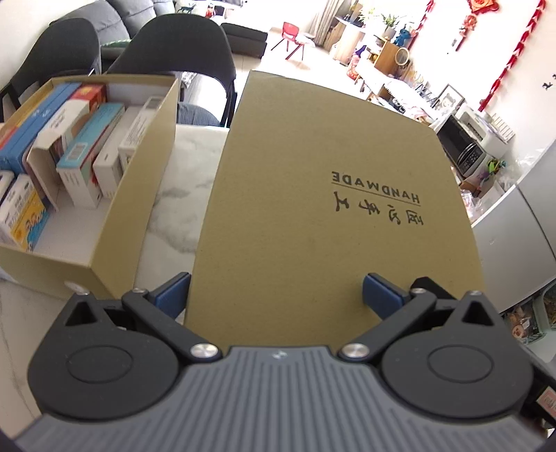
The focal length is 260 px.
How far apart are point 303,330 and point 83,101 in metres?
0.346

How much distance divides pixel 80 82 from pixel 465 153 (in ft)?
6.468

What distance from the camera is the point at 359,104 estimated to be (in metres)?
0.259

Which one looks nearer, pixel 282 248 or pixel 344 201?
pixel 282 248

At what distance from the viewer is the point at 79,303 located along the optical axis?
6.9 centimetres

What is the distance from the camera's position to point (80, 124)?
0.228 meters

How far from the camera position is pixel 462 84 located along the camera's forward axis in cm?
167.0

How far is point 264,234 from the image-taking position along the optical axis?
152mm

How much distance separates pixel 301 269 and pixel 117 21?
1837 mm

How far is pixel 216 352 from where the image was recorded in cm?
6.0

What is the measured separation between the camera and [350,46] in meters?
3.295

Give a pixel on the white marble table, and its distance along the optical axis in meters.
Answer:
[180,194], 0.324 meters

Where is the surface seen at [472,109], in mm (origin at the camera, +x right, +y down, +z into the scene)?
(1352, -743, 1332)

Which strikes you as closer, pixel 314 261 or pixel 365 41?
pixel 314 261

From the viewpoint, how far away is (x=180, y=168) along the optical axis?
0.348 meters

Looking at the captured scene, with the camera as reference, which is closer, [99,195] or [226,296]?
[226,296]

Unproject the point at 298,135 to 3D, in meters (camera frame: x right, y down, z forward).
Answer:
(0.015, -0.066, 0.206)

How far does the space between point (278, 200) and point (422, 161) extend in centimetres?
16.0
